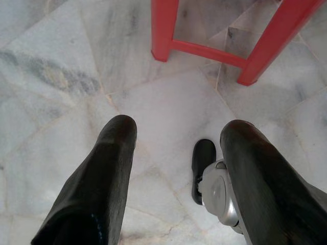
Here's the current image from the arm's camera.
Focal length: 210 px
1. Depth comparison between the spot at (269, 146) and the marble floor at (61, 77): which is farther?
The marble floor at (61, 77).
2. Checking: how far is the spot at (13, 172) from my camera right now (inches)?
27.0 inches.
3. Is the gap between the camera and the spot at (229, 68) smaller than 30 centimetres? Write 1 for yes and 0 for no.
0
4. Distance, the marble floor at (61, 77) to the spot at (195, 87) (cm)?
44.5 centimetres.
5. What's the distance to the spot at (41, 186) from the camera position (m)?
0.674 metres.
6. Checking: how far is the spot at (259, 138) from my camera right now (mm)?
80 millimetres.
